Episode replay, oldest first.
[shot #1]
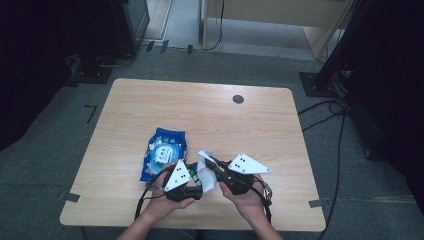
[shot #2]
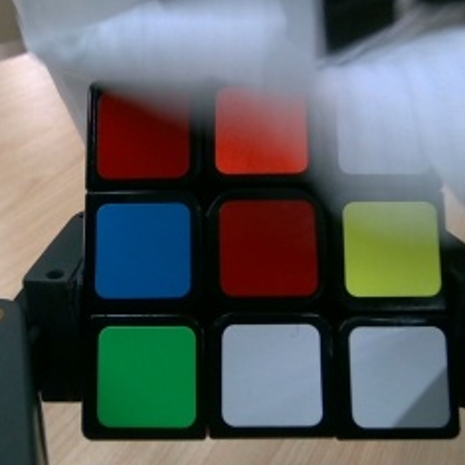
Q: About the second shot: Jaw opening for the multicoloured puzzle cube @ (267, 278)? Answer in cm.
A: 5.9
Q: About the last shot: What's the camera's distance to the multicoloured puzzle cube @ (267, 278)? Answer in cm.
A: 7.1
